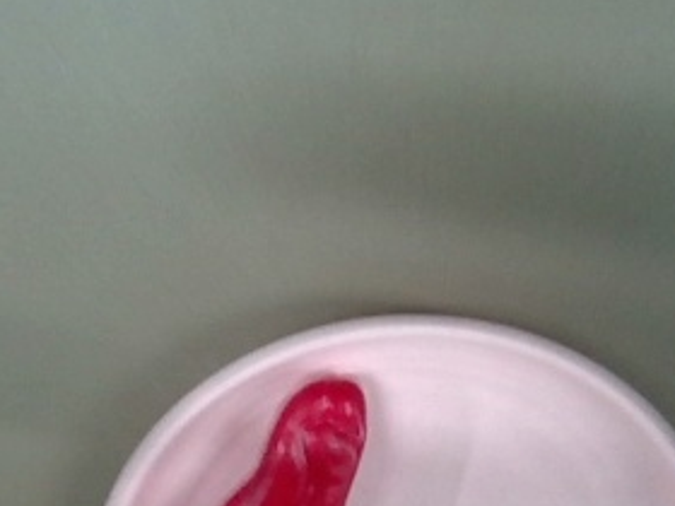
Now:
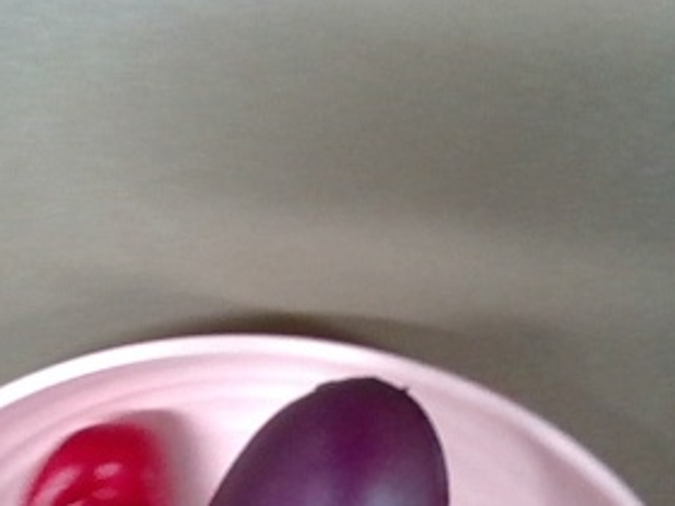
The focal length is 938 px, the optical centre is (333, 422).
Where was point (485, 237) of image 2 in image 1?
[568, 264]
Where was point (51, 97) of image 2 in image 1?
[298, 167]
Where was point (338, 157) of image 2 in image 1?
[477, 211]
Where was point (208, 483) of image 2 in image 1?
[380, 419]
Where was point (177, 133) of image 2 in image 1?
[376, 192]
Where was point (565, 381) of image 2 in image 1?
[614, 360]
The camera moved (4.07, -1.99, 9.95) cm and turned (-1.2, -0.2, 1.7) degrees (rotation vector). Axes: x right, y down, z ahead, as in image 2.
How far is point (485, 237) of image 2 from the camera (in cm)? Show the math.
In image 1: (568, 264)
Lens distortion: small
With the camera's turn undone = (568, 264) rotated by (1.2, 0.2, -1.7) degrees = (567, 237)
Shift in x = 567 - 485 = 82 px
Pixels from centre = 567 - 333 = 234 px
Depth = (focal length * move right - pixels from centre * move ahead) / shift = (938 * 4.07 - 234 * 9.95) / 82 = (3817.66 - 2328.3) / 82 = 1489.36 / 82 = 18.2 cm
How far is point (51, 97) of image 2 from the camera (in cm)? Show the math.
In image 1: (298, 167)
Lens distortion: small
With the camera's turn undone = (298, 167) rotated by (1.2, 0.2, -1.7) degrees = (293, 147)
Shift in x = 293 - 51 = 242 px
Pixels from centre = 293 - 333 = -40 px
Depth = (focal length * move right - pixels from centre * move ahead) / shift = (938 * 4.07 - (-40) * 9.95) / 242 = (3817.66 - (-398)) / 242 = 4215.66 / 242 = 17.4 cm
